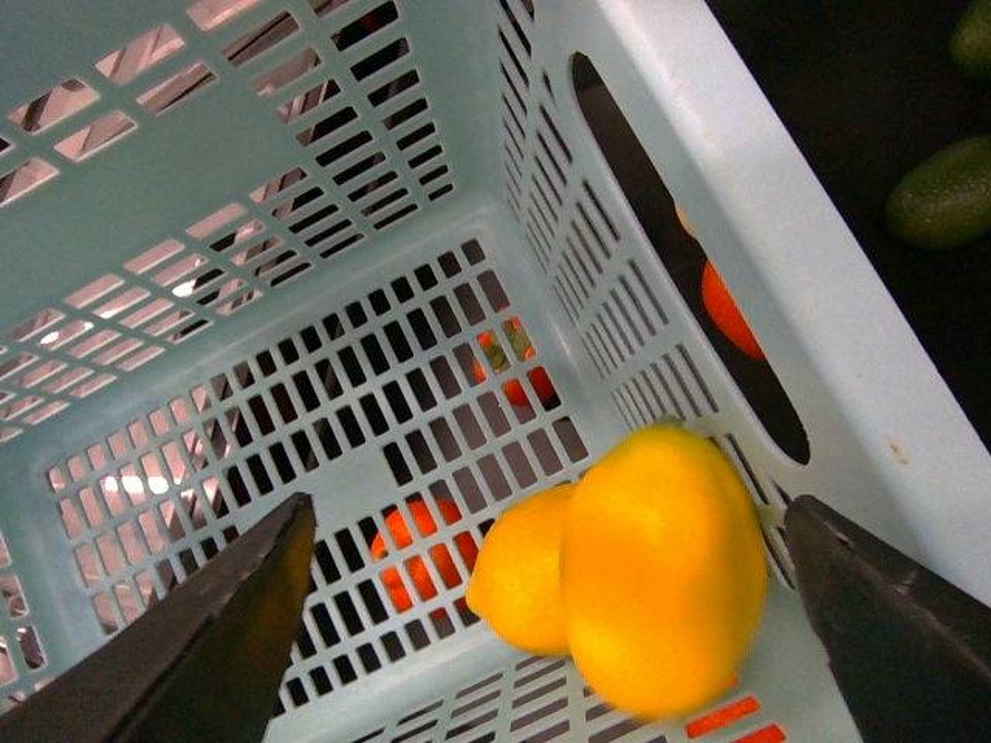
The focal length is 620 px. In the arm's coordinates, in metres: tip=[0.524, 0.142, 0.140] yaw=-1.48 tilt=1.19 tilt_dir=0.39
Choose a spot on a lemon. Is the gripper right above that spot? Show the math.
Lemon: pixel (663, 564)
Where the gripper would land: (732, 617)
Error right in the picture: about -0.013 m
Error up in the picture: about 0.013 m
Picture right, in the arm's axes = (cos(yaw), sin(yaw)) = (cos(-1.48), sin(-1.48)) = (0.091, -0.996)
Picture up, in the arm's axes = (-sin(yaw), cos(yaw)) = (0.996, 0.091)
Move = error right * picture right + error up * picture up = -0.013 * (0.091, -0.996) + 0.013 * (0.996, 0.091) = (0.012, 0.014) m
Goal = tip + move = (0.524, 0.142) + (0.012, 0.014) = (0.536, 0.156) m
Length of the move = sqrt(0.012^2 + 0.014^2) = 0.018 m
Lined up (within 0.02 m)? 0.018 < 0.02, so yes
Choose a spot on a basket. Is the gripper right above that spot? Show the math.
Basket: pixel (744, 248)
Where the gripper would land: (732, 617)
Error right in the picture: about 0.038 m
Error up in the picture: about 0.046 m
Picture right, in the arm's axes = (cos(yaw), sin(yaw)) = (cos(-1.48), sin(-1.48)) = (0.091, -0.996)
Picture up, in the arm's axes = (-sin(yaw), cos(yaw)) = (0.996, 0.091)
Move = error right * picture right + error up * picture up = 0.038 * (0.091, -0.996) + 0.046 * (0.996, 0.091) = (0.049, -0.034) m
Goal = tip + move = (0.524, 0.142) + (0.049, -0.034) = (0.573, 0.108) m
Length of the move = sqrt(0.049^2 + (-0.034)^2) = 0.060 m
Lined up (within 0.02 m)? 0.060 >= 0.02, so no
